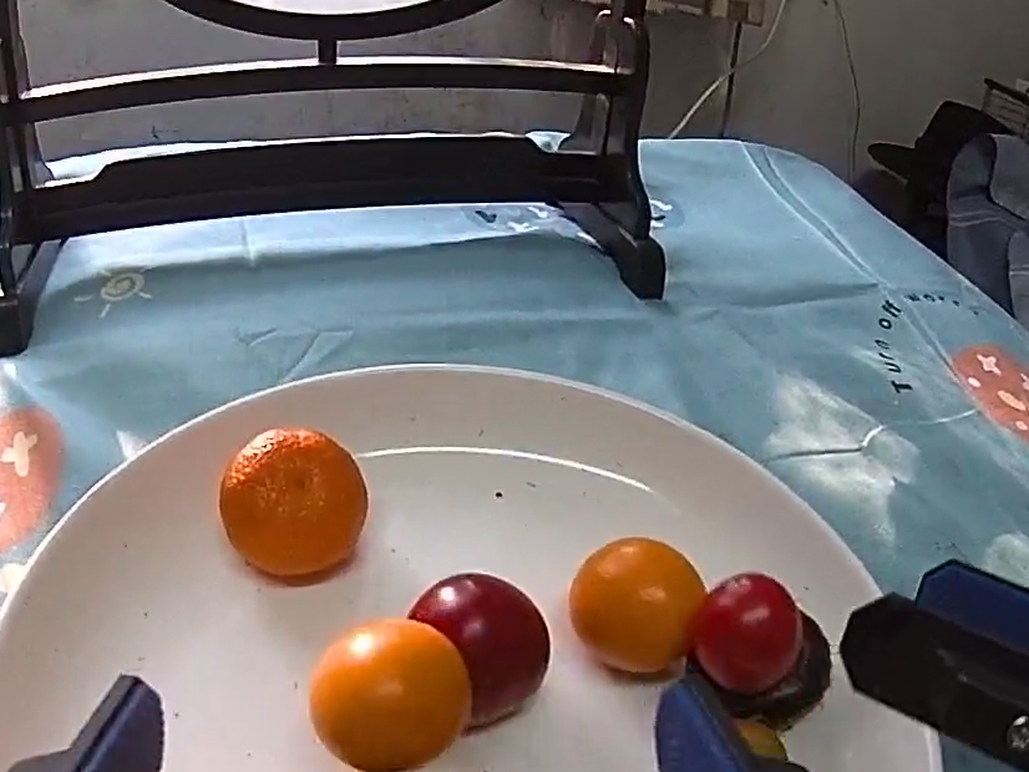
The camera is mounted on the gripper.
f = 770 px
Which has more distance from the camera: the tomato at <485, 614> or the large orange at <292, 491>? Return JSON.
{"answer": "large orange"}
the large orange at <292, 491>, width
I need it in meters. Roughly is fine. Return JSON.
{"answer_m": 0.04}
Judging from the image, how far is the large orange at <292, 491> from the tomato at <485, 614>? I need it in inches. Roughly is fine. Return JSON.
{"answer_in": 3}
